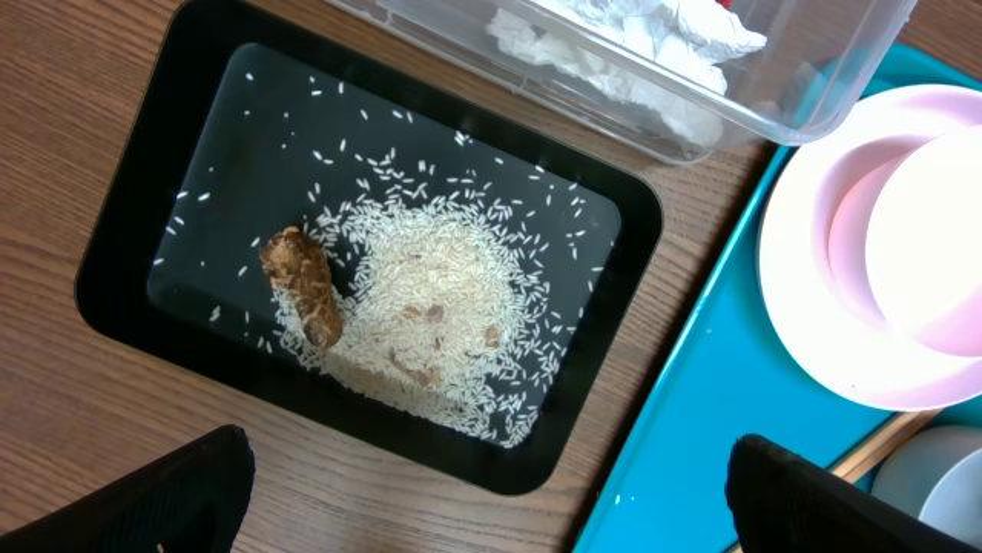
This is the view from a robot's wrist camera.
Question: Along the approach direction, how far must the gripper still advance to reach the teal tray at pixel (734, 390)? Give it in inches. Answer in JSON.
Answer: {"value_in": 6.9}

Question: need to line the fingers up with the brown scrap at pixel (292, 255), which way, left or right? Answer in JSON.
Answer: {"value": "left"}

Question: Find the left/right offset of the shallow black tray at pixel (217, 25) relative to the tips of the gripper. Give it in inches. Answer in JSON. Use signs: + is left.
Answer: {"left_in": 5.7}

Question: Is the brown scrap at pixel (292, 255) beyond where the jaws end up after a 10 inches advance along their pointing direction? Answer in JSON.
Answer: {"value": false}

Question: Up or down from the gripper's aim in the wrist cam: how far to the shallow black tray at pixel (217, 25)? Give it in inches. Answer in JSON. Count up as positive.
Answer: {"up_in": 3.0}

